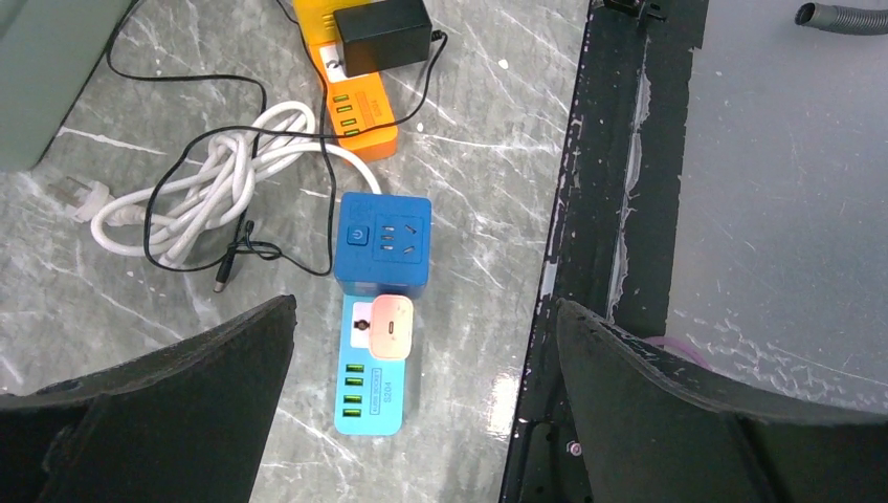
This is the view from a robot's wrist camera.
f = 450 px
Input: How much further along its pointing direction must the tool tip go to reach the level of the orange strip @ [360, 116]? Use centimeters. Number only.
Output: 23.5
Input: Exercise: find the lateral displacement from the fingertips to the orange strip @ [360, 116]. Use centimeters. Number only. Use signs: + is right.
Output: -6.3
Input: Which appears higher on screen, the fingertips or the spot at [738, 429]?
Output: the fingertips
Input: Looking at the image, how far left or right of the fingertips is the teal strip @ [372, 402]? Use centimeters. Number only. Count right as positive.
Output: -4.5
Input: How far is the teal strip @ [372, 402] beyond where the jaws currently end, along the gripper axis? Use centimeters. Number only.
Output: 4.2
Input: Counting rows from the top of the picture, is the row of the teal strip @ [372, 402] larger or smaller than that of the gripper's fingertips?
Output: larger
